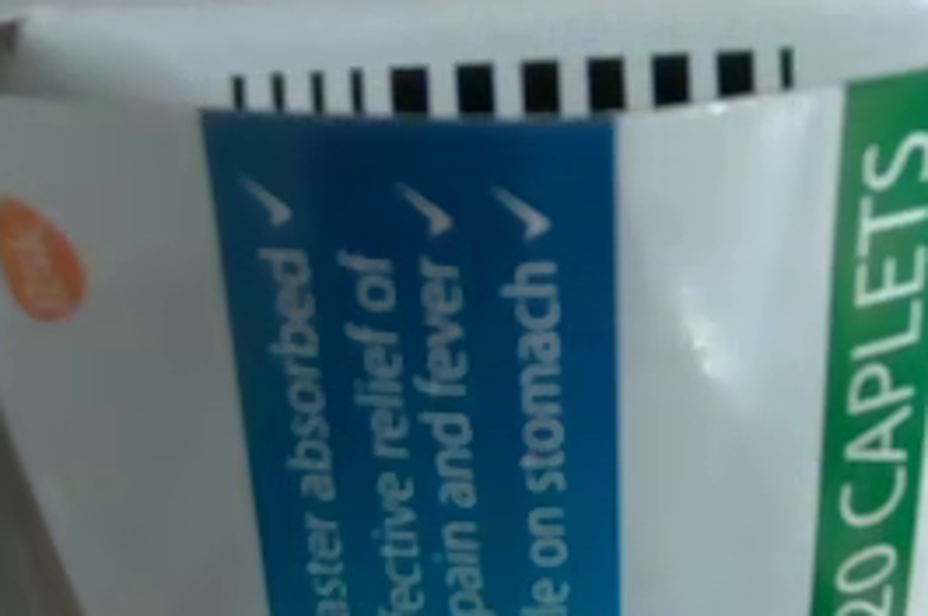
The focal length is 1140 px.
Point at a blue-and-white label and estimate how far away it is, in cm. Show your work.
Pixel: (418, 260)
Endpoints: (259, 529), (616, 520)
Size in pixels = √((616 − 259)² + (529 − 520)²) = 357 px
Actual size ≈ 1.6 cm
Depth = focal length × actual size ÷ size in pixels = 1140 × 1.6 ÷ 357 = 5.1 cm
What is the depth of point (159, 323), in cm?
4.9
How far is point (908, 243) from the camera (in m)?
0.050
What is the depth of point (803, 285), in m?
0.050
